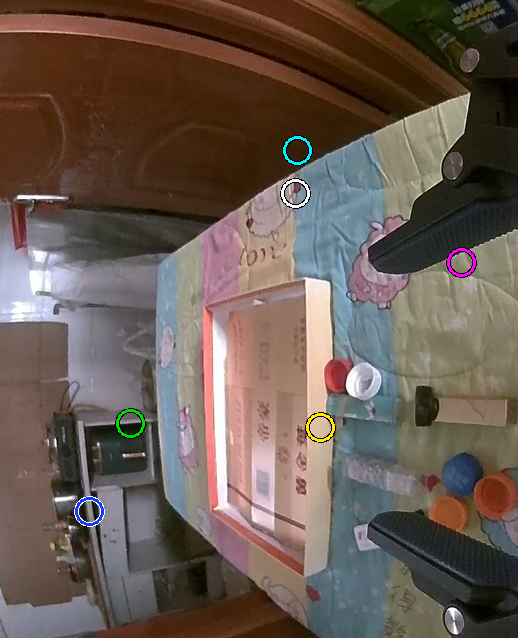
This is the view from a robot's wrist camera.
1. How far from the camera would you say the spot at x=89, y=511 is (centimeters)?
158.4 centimetres
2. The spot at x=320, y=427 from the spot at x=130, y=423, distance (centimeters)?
172.2 centimetres
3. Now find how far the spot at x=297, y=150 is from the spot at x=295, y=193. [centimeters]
51.0 centimetres
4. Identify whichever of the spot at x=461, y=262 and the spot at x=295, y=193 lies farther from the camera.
The spot at x=295, y=193
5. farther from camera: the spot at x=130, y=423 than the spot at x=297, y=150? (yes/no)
Yes
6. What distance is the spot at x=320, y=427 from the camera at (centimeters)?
35.5 centimetres
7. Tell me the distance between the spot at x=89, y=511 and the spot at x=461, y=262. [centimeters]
188.5 centimetres
